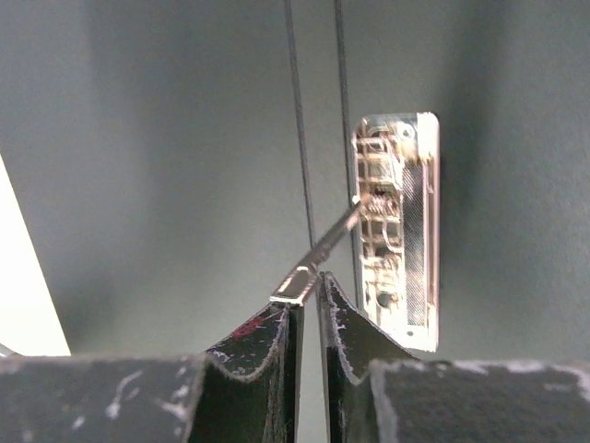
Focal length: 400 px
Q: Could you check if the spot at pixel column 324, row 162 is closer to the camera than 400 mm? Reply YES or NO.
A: YES.
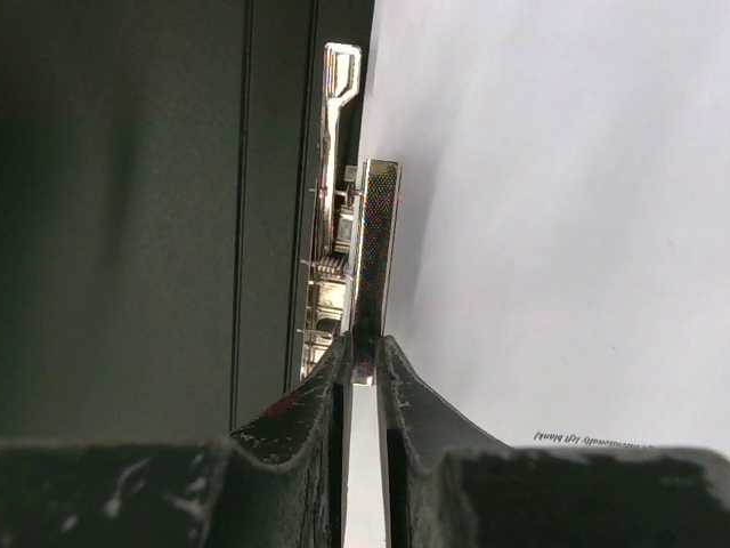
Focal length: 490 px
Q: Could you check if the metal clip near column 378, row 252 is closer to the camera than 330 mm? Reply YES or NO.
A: YES.
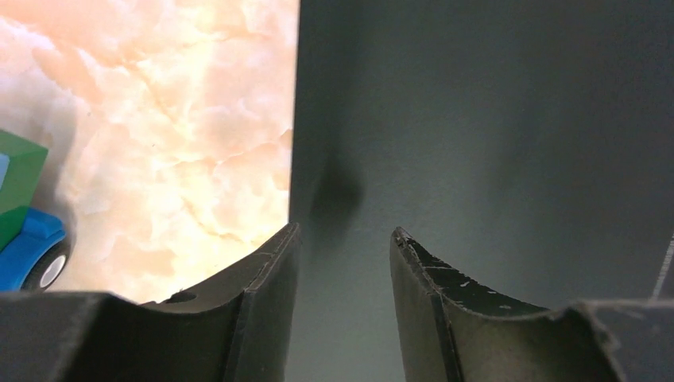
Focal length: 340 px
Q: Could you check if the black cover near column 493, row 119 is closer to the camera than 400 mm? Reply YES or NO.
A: YES.
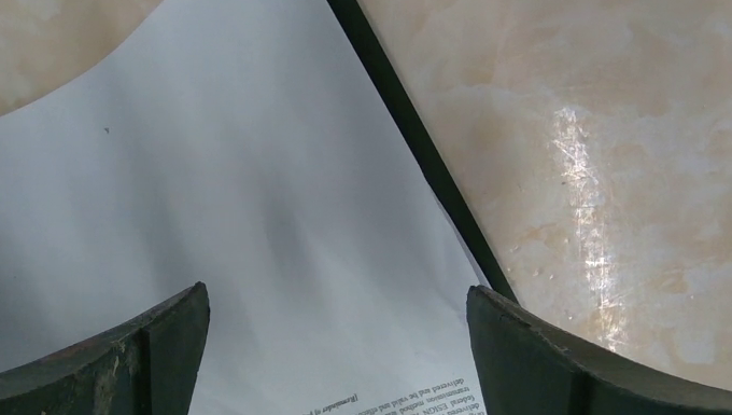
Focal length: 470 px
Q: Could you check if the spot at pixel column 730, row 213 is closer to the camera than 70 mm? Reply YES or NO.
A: NO.
